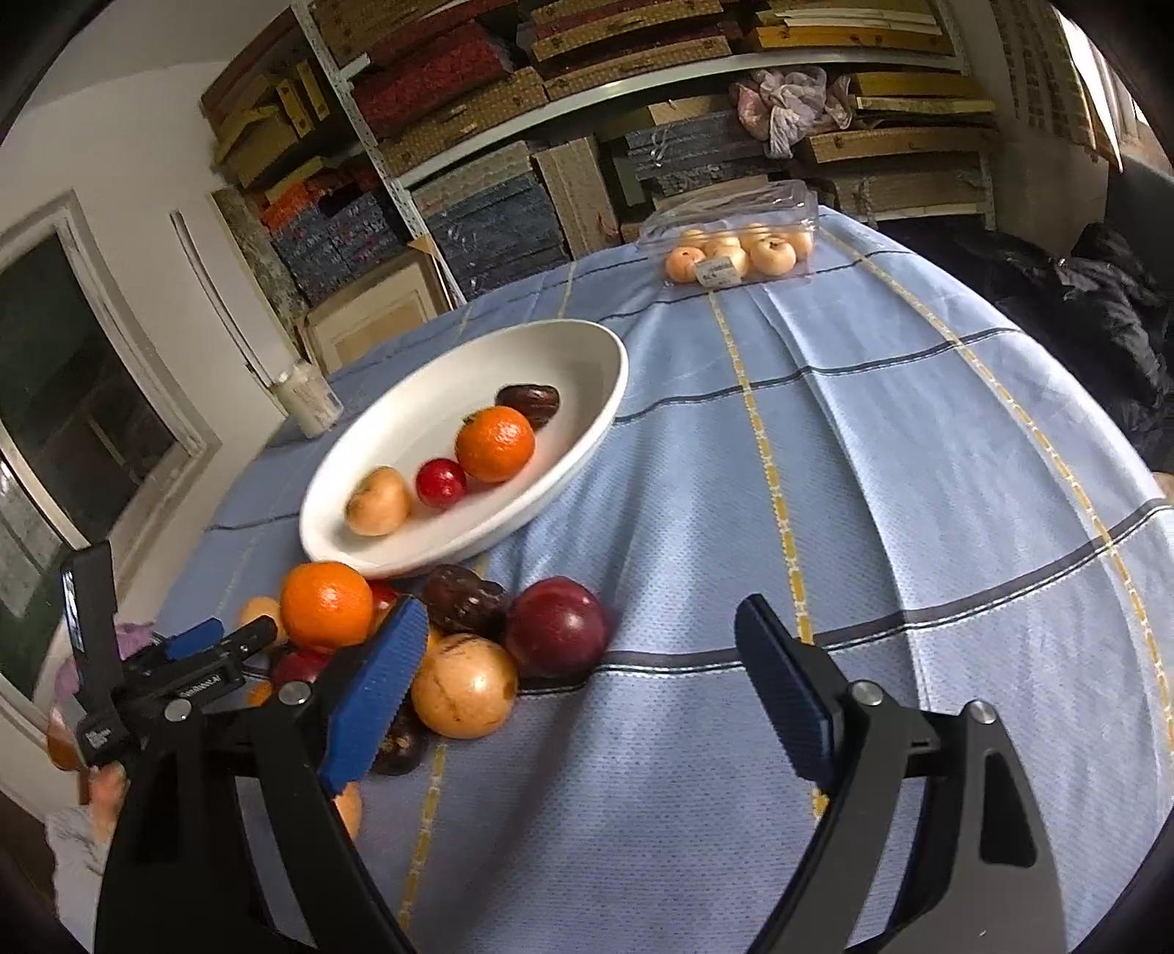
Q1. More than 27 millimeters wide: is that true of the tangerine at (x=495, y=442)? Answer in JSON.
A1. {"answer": true}

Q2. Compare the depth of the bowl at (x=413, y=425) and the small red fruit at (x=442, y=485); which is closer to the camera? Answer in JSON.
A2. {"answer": "small red fruit"}

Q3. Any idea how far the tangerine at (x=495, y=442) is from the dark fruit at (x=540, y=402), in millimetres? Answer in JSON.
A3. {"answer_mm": 43}

